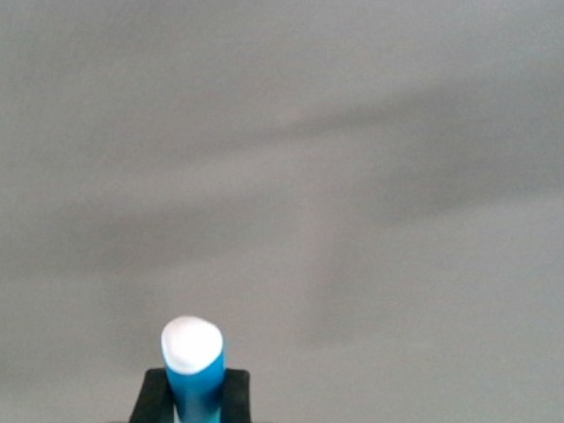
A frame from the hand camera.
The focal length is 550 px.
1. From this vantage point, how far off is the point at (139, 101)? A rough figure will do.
Approx. 21 centimeters.
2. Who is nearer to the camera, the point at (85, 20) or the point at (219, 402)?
The point at (219, 402).
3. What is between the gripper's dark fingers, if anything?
A blue cylinder with a white end
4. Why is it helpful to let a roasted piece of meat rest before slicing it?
Resting helps the meat keep more of its juices when it is cut.
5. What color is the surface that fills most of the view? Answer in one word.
Gray
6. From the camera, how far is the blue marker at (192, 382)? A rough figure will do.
Approx. 14 centimeters.
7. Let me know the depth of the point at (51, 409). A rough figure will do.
Approx. 34 centimeters.
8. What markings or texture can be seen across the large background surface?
Soft, blurry darker streaks
